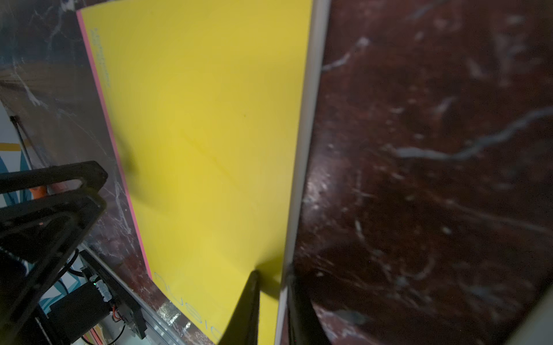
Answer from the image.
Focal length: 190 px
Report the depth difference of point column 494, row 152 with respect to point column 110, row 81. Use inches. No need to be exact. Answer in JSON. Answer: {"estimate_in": -3}
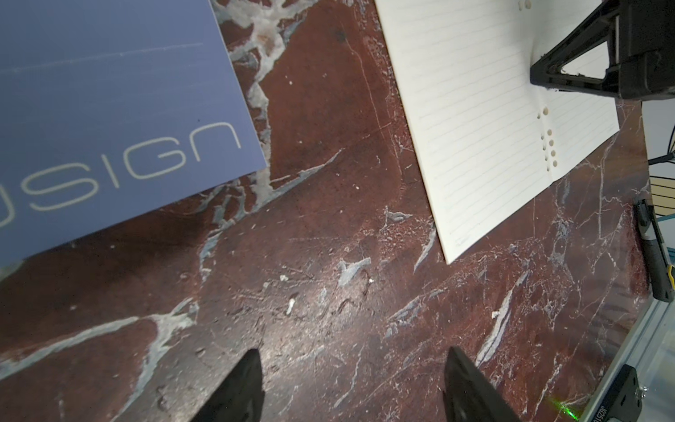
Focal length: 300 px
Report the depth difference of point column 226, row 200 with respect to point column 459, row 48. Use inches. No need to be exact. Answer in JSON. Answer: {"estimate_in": -2}
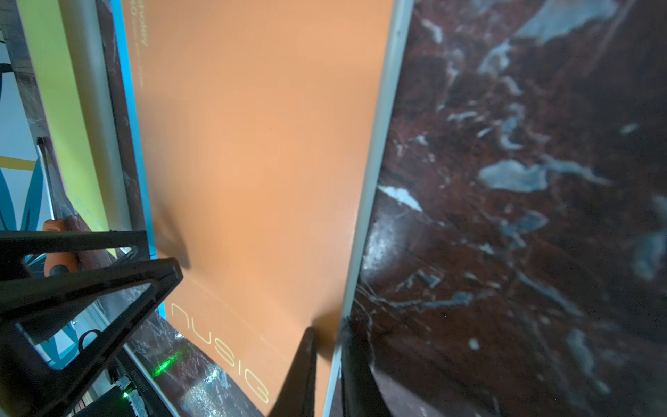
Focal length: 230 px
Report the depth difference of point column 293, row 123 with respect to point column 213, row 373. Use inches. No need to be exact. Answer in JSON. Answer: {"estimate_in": -4}
